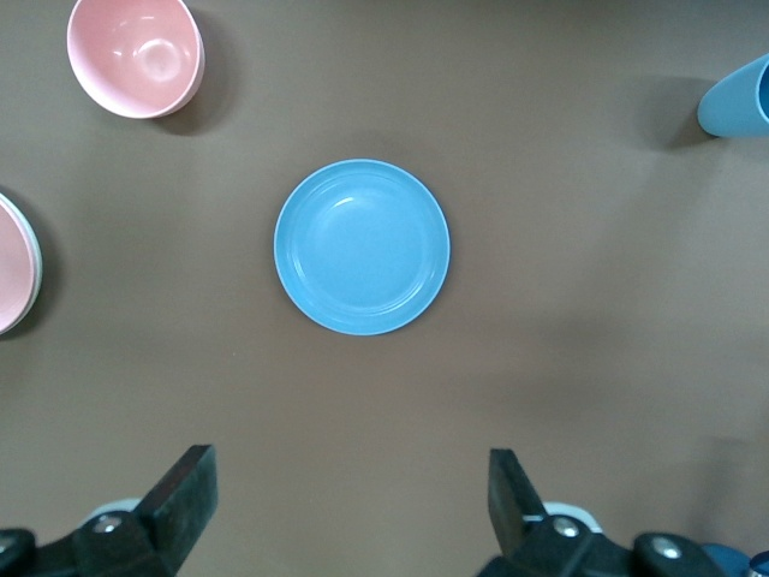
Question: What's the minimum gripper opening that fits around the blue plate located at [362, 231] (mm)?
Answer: about 200 mm

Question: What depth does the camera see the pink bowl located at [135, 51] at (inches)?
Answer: about 19.8 in

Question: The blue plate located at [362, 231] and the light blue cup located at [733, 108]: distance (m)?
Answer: about 0.399 m

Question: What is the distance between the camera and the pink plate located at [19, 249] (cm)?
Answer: about 53.2 cm

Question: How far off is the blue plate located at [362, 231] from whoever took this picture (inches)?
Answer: about 21.3 in

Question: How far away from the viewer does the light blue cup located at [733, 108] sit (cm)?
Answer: about 45.8 cm

